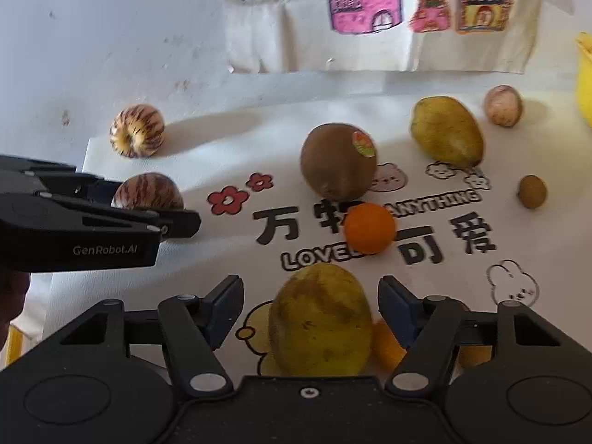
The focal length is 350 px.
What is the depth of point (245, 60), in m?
0.30
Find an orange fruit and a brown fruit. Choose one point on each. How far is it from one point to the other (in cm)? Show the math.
Orange fruit: at (368, 222), depth ≈ 21.4 cm
Brown fruit: at (337, 153), depth ≈ 23.1 cm
Offset in the image plane ≈ 4.9 cm
Depth offset = 23.1 − 21.4 = 1.7 cm
Distance = √(offset in the image plane² + depth offset²) = √(4.9² + 1.7²) = 5.2 cm
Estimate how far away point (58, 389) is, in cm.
4.4
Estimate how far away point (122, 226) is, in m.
0.14
